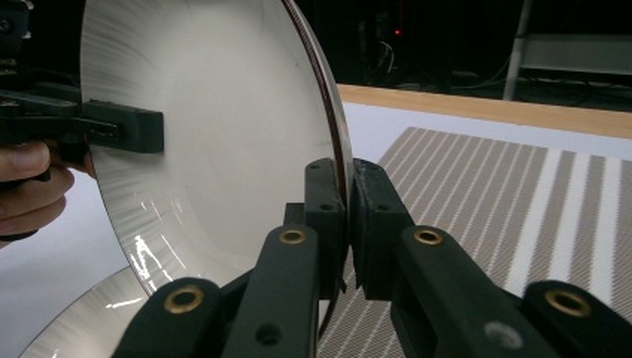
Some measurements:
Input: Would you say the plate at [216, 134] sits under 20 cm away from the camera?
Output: Yes.
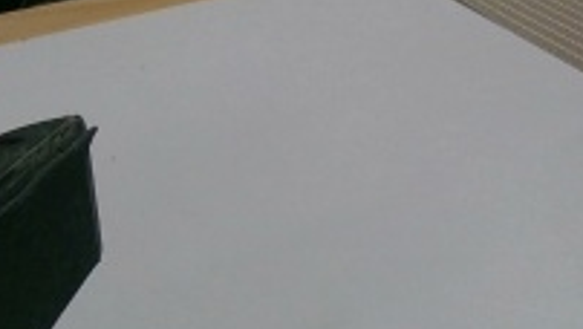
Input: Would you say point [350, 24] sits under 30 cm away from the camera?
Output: No.
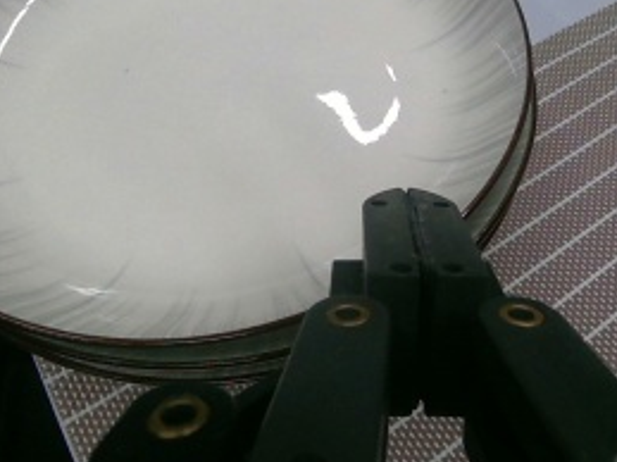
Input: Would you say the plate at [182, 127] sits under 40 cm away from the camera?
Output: Yes.
